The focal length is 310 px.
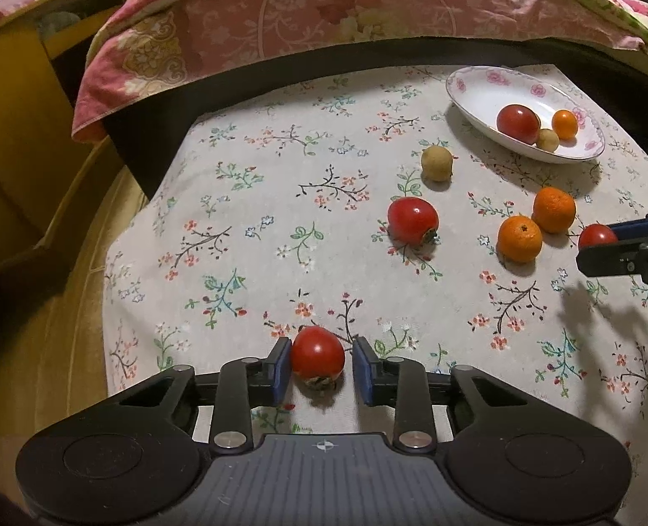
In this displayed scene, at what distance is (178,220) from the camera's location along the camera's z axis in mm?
240

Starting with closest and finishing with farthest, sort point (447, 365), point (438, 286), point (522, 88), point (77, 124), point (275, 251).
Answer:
point (447, 365), point (438, 286), point (275, 251), point (77, 124), point (522, 88)

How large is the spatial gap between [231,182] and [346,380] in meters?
0.191

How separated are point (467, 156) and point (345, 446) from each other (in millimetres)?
263

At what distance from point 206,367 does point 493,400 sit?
147 mm

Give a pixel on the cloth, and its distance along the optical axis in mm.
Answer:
[241,241], 221 mm

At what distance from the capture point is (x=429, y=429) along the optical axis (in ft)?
0.204

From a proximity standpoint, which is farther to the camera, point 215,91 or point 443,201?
point 215,91

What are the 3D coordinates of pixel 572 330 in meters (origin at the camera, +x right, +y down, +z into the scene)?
(0.163, 0.042, 0.154)

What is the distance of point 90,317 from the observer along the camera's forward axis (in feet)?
1.682

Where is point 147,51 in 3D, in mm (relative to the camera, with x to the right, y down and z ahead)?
(-206, -250, 263)

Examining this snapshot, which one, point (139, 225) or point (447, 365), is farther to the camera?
point (139, 225)

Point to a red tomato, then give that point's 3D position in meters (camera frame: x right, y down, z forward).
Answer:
[318,358], at (-0.002, 0.043, 0.137)

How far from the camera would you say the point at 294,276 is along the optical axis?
0.199 metres

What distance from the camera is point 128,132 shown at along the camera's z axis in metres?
0.326

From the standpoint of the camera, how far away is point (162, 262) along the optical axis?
0.218 metres

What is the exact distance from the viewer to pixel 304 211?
23.0 centimetres

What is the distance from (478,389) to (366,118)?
282mm

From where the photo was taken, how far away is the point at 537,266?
18.3 cm
